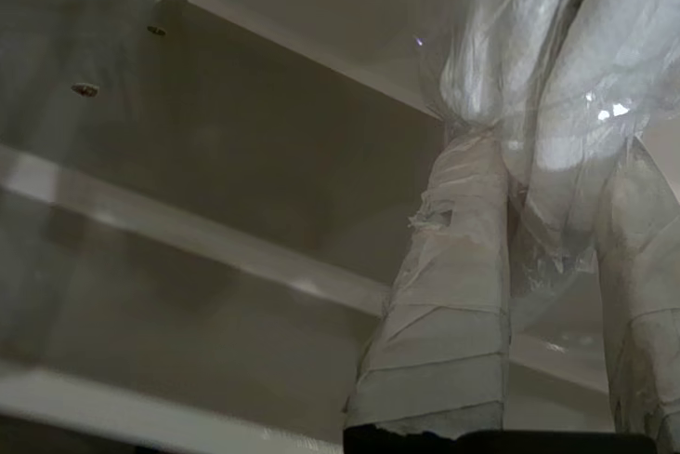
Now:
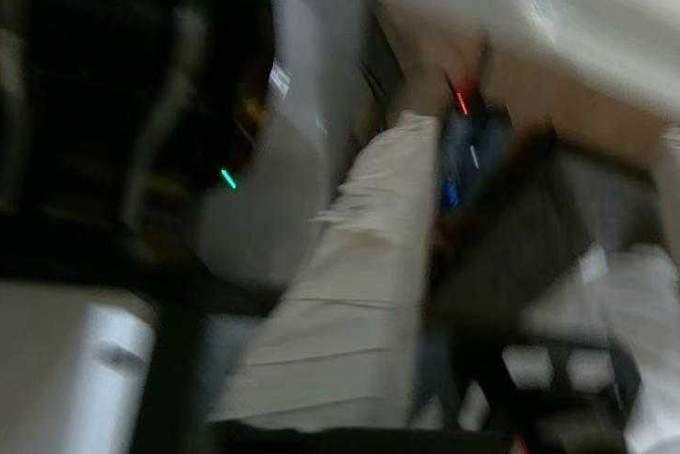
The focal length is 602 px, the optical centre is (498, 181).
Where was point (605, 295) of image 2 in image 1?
out of view
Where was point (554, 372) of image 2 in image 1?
out of view
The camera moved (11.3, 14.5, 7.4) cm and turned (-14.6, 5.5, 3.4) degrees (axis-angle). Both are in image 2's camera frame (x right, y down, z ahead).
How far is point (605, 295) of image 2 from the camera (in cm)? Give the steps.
Match in image 1: out of view, so can't triangulate
Depth by eye ≈ 81.0 cm
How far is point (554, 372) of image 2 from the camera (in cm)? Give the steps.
Match in image 1: out of view, so can't triangulate
Depth by eye ≈ 36.7 cm
